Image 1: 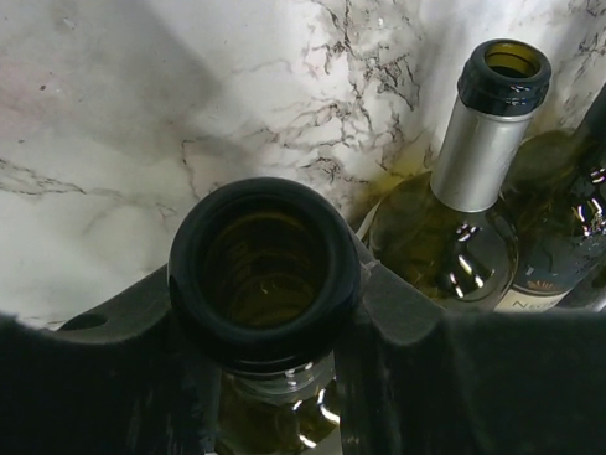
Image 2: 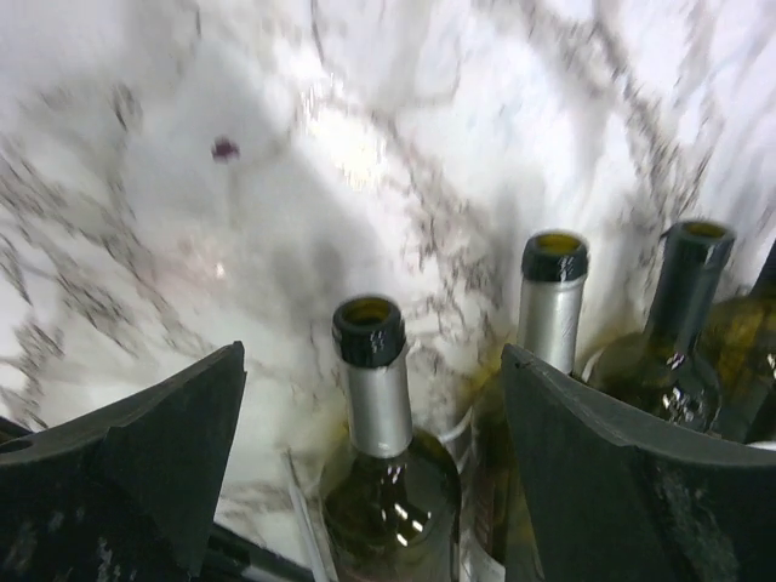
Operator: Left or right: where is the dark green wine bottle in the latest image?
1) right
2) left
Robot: 1
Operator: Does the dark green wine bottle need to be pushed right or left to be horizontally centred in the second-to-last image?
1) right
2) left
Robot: 2
